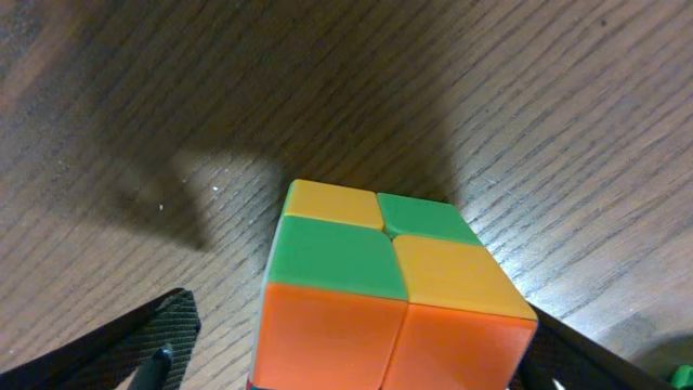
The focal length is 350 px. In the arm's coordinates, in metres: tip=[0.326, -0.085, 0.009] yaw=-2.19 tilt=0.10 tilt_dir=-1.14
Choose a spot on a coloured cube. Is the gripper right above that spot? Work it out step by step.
Coloured cube: at (401, 313)
Going straight down, the gripper lands at: (339, 275)
Offset right in the image ≈ 0.009 m
Offset up in the image ≈ 0.026 m (measured in the arm's xy plane; from this camera angle, the point appears below the landing spot)
Image right, in the arm's axes = (cos(yaw), sin(yaw)) = (cos(-2.19), sin(-2.19)) = (-0.580, -0.814)
Image up, in the arm's axes = (-sin(yaw), cos(yaw)) = (0.814, -0.580)
Move = offset right × image right + offset up × image up = 0.009 × (-0.580, -0.814) + 0.026 × (0.814, -0.580) = (0.016, -0.022) m
Target = tip + move = (0.326, -0.085) + (0.016, -0.022) = (0.342, -0.107) m
Length of the move = √(0.016² + (-0.022)²) = 0.027 m
Lined up (within 0.02 m)? 0.027 ≥ 0.02, so no
